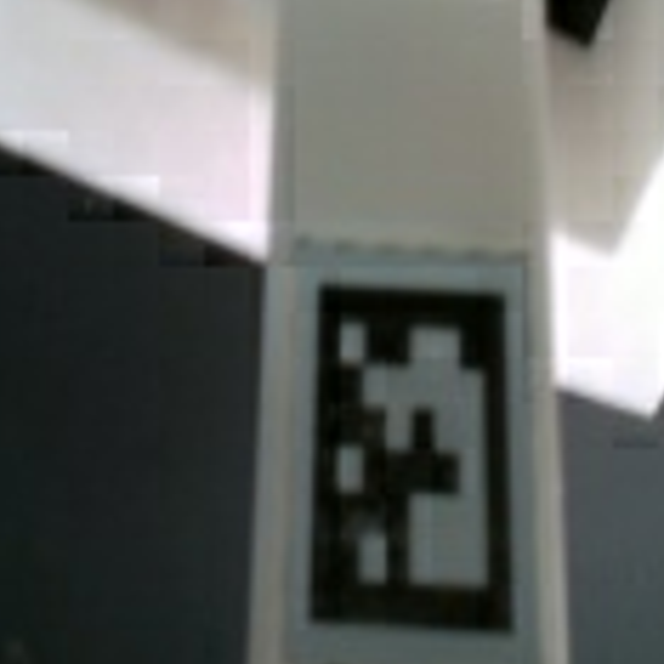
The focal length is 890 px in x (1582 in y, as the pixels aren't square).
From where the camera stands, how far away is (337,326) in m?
0.091

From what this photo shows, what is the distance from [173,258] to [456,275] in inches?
4.70

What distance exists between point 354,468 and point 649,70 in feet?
0.267

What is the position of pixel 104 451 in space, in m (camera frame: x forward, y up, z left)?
(0.233, -0.017, 0.058)

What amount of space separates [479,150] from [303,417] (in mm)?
24

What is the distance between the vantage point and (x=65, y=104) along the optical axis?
0.459 feet

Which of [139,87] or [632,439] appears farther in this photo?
[632,439]

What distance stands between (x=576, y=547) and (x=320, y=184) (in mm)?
165

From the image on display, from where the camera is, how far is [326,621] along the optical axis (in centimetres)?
8.6

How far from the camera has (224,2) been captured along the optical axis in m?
0.133

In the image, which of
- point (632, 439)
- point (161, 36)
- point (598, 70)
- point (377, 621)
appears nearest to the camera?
point (377, 621)

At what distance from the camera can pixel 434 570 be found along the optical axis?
0.086 m

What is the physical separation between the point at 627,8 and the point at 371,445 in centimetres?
8.9

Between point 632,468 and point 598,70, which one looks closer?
point 598,70

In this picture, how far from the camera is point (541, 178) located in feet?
0.308

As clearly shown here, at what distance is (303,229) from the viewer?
0.093 metres

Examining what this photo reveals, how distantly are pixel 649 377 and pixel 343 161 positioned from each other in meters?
0.089

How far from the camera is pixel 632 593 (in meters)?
0.247

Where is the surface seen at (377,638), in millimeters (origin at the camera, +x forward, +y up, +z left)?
(85, -16, -4)

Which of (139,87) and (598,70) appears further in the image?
(598,70)

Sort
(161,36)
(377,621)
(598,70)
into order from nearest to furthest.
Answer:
(377,621)
(161,36)
(598,70)

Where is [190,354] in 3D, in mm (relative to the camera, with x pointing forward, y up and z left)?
(214, -3, 34)

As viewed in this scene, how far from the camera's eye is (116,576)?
259 mm
